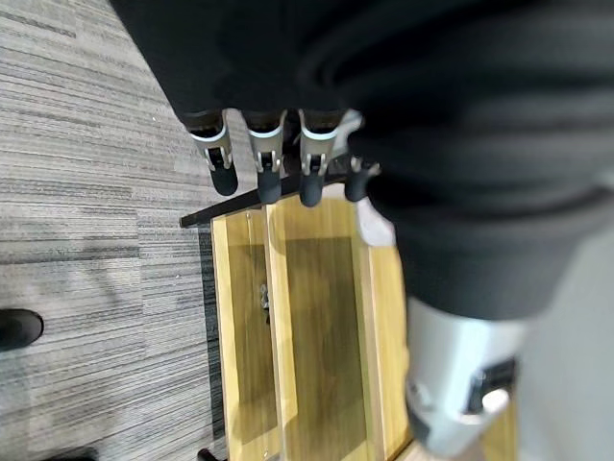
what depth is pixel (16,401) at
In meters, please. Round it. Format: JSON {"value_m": 0.46}
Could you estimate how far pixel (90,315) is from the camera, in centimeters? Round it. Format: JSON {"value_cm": 54}
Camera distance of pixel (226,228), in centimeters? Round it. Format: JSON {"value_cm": 64}
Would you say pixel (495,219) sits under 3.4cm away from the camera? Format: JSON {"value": false}
